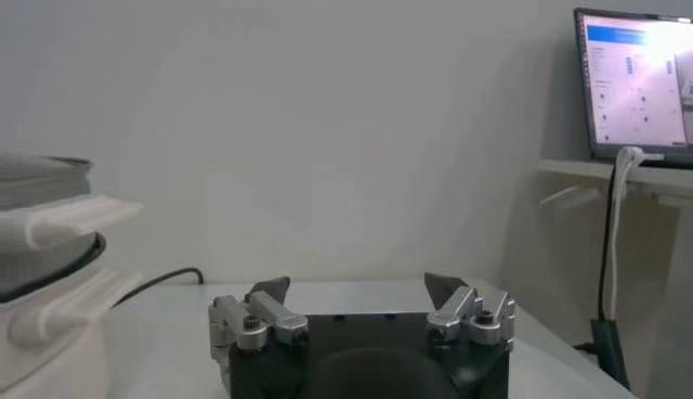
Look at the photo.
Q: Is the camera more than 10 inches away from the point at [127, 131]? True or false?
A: true
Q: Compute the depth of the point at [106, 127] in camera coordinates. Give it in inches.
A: 21.3 inches
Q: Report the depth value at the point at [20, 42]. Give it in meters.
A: 0.492 meters
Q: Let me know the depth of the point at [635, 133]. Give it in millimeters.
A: 570 millimeters
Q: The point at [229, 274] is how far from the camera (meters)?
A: 0.614 meters
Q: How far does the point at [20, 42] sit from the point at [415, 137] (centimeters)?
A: 59.6 centimeters
